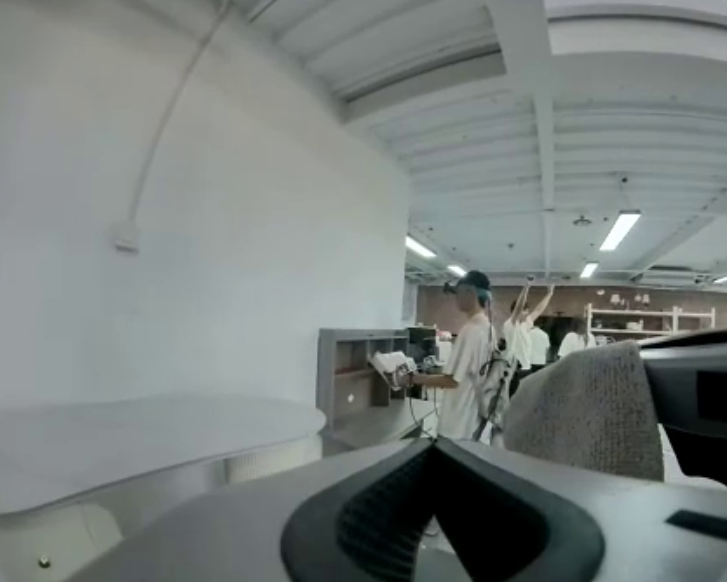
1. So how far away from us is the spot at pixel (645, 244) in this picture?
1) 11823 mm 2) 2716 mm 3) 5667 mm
2)
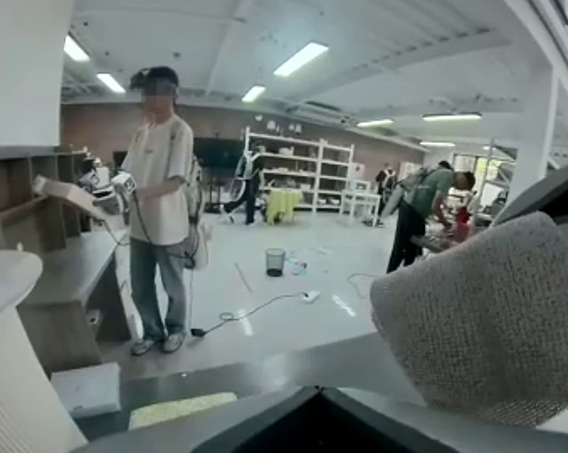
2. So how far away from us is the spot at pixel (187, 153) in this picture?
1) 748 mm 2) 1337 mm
2)
